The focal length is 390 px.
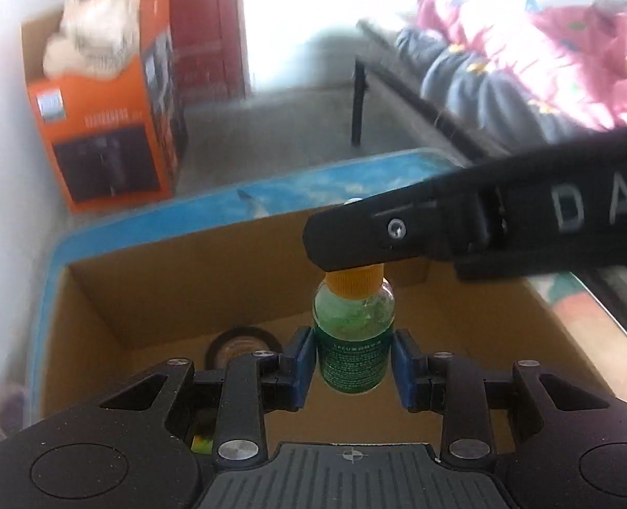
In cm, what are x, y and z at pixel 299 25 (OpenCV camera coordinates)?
(-9.0, -109.7, 165.2)

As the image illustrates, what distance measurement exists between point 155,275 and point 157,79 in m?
1.053

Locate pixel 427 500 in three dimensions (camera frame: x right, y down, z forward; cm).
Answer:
(1.6, 3.8, 4.9)

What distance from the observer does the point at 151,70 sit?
1.013 meters

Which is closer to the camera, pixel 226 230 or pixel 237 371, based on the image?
pixel 237 371

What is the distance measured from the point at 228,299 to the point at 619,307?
0.432 m

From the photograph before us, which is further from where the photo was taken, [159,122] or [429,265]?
[159,122]

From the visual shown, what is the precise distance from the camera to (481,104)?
0.586 metres

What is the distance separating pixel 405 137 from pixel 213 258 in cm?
136.2

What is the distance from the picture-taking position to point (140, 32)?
0.885m

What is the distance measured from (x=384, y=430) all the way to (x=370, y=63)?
1.164 metres

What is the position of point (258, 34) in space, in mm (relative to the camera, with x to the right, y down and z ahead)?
(-284, -1039, 1639)

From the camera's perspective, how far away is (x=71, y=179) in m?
1.121

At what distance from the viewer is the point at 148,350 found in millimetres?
311

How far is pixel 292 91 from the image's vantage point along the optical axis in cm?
187.5

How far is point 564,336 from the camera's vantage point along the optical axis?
7.08 inches

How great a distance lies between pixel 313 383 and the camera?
287 mm

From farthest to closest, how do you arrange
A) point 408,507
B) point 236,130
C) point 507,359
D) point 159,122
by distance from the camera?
point 236,130
point 159,122
point 507,359
point 408,507

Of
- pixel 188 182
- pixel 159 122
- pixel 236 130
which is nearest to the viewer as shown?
pixel 159 122

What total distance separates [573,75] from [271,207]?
61.4 centimetres

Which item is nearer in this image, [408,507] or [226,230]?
[408,507]

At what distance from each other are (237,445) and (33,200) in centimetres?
134.6

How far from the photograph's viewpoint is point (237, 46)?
1649mm
